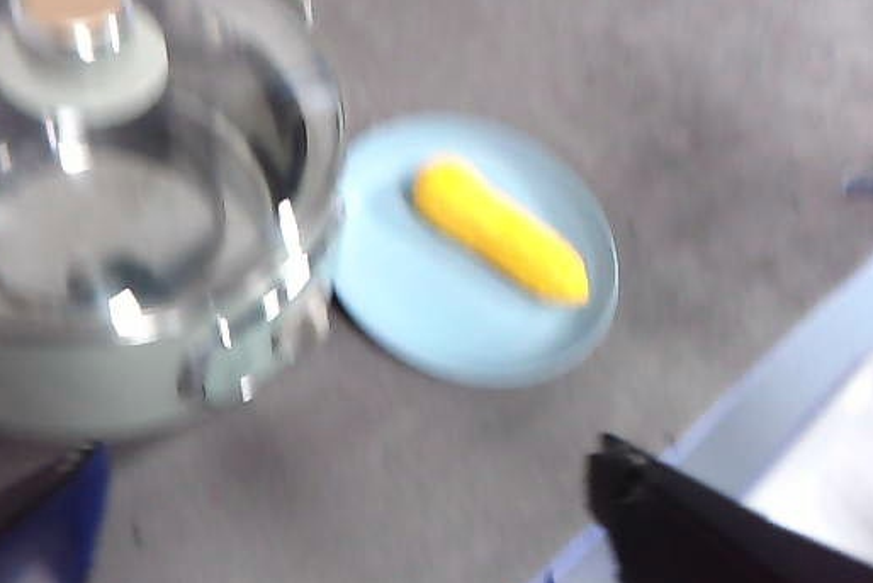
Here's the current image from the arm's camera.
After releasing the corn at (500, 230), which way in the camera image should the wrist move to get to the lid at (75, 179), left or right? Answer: left
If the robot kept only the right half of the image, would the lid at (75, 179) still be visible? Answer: no
